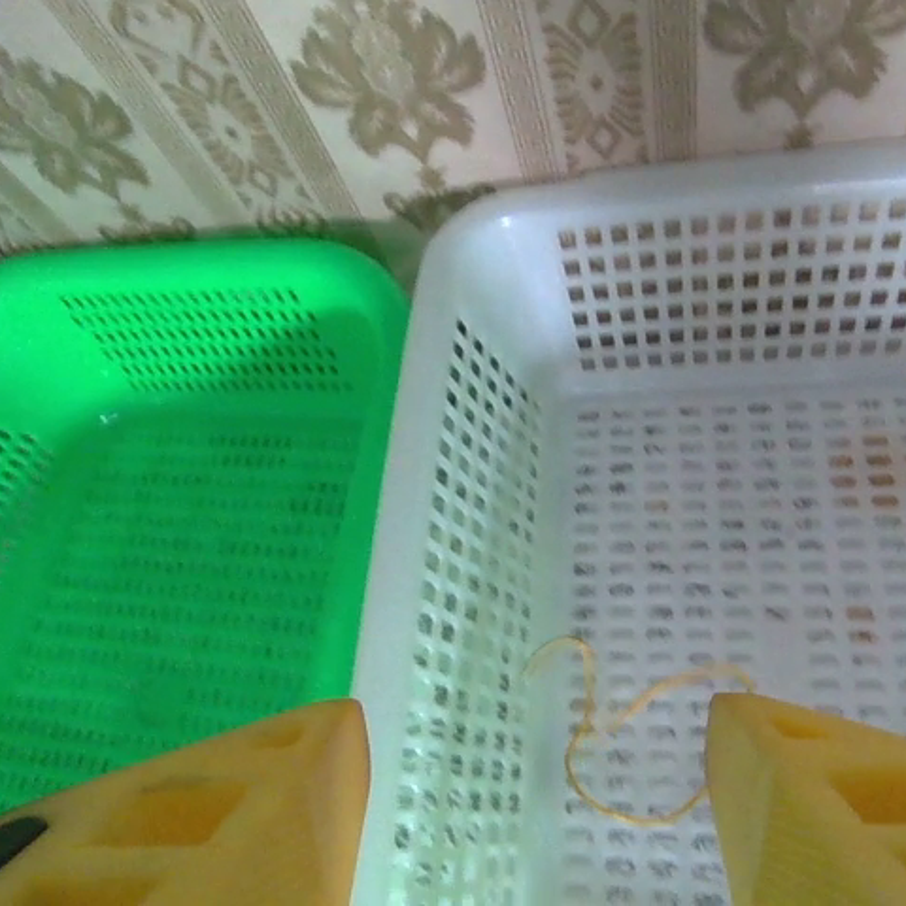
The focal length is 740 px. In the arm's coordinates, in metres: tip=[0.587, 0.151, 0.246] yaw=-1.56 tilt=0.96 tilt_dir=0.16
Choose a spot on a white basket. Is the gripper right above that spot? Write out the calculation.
White basket: pixel (776, 416)
Spot straight below the gripper: (649, 812)
Error right in the picture ~ 0.073 m
Error up in the picture ~ 0.161 m
Picture right, in the arm's axes = (cos(yaw), sin(yaw)) = (cos(-1.56), sin(-1.56)) = (0.011, -1.000)
Picture up, in the arm's axes = (-sin(yaw), cos(yaw)) = (1.000, 0.011)
Move = error right * picture right + error up * picture up = 0.073 * (0.011, -1.000) + 0.161 * (1.000, 0.011) = (0.162, -0.071) m
New position = tip + move = (0.587, 0.151) + (0.162, -0.071) = (0.749, 0.080) m
Length of the move = sqrt(0.162**2 + (-0.071)**2) = 0.177 m
Lined up (within 0.02 m)? 0.177 >= 0.02, so no
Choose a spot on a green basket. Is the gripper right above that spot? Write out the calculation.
Green basket: pixel (155, 419)
Spot straight below the gripper: (649, 812)
Error right in the picture ~ -0.253 m
Error up in the picture ~ 0.202 m
Picture right, in the arm's axes = (cos(yaw), sin(yaw)) = (cos(-1.56), sin(-1.56)) = (0.011, -1.000)
Picture up, in the arm's axes = (-sin(yaw), cos(yaw)) = (1.000, 0.011)
Move = error right * picture right + error up * picture up = -0.253 * (0.011, -1.000) + 0.202 * (1.000, 0.011) = (0.199, 0.255) m
New position = tip + move = (0.587, 0.151) + (0.199, 0.255) = (0.786, 0.406) m
Length of the move = sqrt(0.199**2 + 0.255**2) = 0.323 m
Lined up (within 0.02 m)? 0.323 >= 0.02, so no
